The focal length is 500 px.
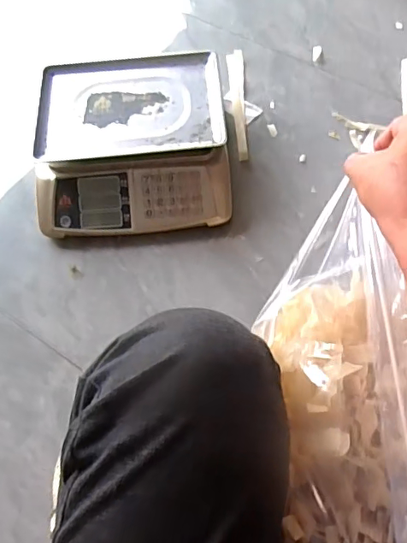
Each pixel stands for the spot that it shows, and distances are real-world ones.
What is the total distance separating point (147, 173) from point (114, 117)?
127 millimetres

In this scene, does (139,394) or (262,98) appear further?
(262,98)

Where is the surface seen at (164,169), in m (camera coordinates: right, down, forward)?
(-0.068, -0.180, 0.887)

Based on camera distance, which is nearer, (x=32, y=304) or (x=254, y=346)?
(x=254, y=346)

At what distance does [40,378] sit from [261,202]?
0.488 metres

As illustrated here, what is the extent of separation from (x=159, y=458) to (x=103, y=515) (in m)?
0.052

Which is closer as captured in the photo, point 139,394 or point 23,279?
point 139,394

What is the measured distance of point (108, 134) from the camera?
2.958 feet

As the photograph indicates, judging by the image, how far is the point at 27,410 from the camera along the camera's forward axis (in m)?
0.788

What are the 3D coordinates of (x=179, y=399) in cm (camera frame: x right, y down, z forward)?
(-1.6, 8.8, 34.8)

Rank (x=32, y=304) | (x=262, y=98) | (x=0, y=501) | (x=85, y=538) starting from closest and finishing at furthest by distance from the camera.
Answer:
(x=85, y=538), (x=0, y=501), (x=32, y=304), (x=262, y=98)

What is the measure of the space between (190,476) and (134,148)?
0.666 meters

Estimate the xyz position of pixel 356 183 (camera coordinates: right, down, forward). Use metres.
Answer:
(0.111, -0.064, 0.360)

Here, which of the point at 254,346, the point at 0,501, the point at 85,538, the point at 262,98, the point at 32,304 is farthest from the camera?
the point at 262,98

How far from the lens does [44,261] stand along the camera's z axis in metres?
0.899

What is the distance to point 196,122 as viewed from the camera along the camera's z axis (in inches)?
35.26

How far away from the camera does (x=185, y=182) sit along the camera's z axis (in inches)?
34.85

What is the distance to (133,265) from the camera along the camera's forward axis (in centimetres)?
88.1

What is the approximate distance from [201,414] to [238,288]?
1.692 feet

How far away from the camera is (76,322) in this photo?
84.2 centimetres

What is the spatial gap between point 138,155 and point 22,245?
0.884 ft

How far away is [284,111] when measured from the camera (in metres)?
1.032

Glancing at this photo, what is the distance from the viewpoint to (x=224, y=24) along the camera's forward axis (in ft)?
3.821
